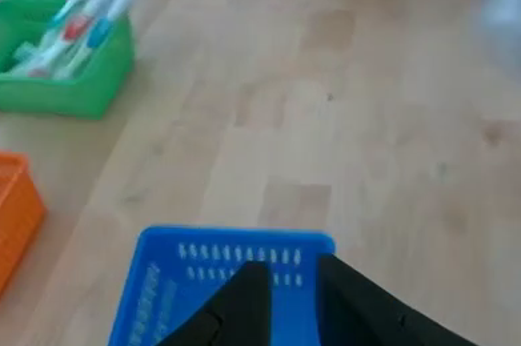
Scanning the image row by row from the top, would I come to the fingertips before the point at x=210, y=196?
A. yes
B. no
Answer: B.
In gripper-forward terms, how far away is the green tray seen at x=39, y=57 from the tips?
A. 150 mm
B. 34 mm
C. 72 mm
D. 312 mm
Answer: D.
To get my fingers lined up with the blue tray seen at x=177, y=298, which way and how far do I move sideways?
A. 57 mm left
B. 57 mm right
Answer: A.
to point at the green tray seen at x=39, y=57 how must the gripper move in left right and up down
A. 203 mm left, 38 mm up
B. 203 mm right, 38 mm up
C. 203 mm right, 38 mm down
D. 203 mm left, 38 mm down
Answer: A.
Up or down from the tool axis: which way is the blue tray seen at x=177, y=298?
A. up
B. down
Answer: B.
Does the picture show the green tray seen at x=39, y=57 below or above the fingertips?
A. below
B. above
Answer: B.
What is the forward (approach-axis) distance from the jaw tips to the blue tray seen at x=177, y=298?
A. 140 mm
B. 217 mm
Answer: A.
